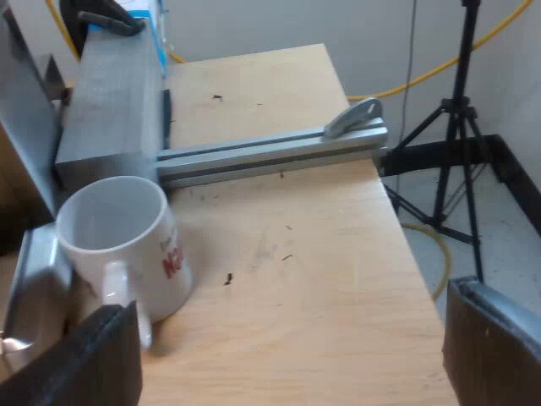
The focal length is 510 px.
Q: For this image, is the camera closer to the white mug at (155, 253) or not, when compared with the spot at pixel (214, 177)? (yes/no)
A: yes
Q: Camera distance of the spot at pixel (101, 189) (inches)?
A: roughly 16.1 inches
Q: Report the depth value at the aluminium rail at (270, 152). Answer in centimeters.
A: roughly 52.1 centimeters
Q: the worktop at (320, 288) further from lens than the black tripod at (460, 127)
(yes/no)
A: no
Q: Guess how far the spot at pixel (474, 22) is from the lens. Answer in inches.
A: roughly 38.4 inches
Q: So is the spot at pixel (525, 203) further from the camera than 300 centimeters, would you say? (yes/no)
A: no
